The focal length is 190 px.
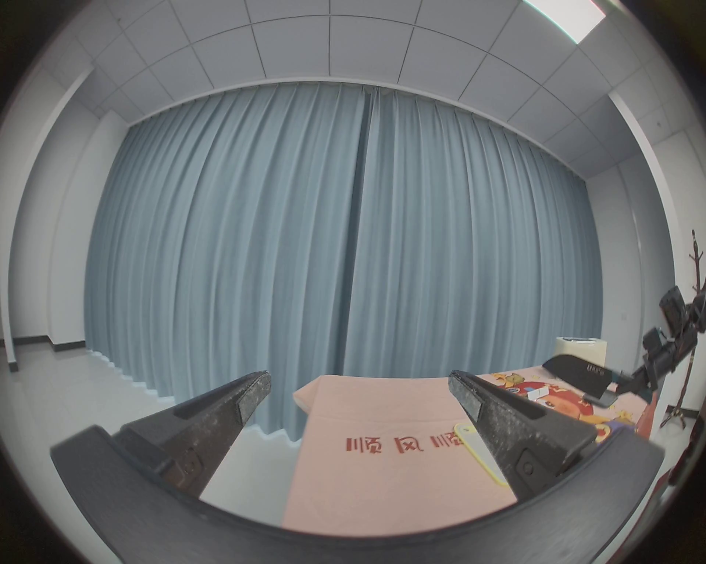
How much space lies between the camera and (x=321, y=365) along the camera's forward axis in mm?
1023

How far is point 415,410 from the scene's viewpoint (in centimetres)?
40.9

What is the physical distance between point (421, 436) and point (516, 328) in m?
1.430

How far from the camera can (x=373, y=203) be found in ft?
3.609

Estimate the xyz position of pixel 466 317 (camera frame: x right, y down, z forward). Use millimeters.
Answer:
(759, 242, 1144)

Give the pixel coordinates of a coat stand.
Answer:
[696,255]

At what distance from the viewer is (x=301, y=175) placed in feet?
3.598

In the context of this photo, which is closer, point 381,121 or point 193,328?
point 193,328

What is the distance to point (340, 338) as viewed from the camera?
1.067 m

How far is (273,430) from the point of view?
102.1cm

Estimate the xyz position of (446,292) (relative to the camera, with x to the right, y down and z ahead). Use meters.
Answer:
(0.597, 0.078, 1.146)

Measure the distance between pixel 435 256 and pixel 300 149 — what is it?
113.3 centimetres

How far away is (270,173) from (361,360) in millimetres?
1300

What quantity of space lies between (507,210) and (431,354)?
1314 millimetres

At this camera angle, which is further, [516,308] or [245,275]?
[516,308]

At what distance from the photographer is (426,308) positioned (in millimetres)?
1131

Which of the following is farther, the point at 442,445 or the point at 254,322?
the point at 254,322

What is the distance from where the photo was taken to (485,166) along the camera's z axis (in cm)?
126.4
